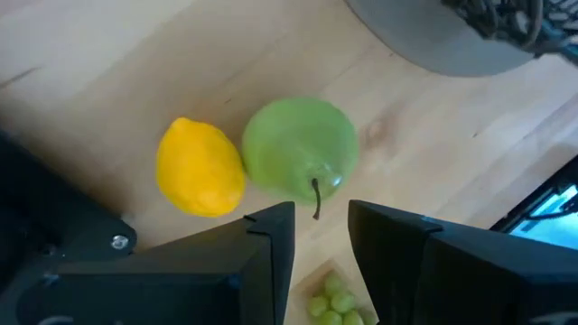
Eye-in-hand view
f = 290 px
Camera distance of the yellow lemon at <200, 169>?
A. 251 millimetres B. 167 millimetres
B. 167 millimetres
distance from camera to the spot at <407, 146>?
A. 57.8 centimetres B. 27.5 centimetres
B. 27.5 centimetres
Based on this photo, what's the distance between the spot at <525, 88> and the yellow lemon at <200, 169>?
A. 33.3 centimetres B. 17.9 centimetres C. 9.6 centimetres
A. 33.3 centimetres
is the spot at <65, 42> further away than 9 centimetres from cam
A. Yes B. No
A. Yes
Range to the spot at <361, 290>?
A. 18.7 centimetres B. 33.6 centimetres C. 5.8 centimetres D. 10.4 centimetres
B. 33.6 centimetres
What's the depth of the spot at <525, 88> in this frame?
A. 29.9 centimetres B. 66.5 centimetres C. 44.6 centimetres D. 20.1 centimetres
A. 29.9 centimetres
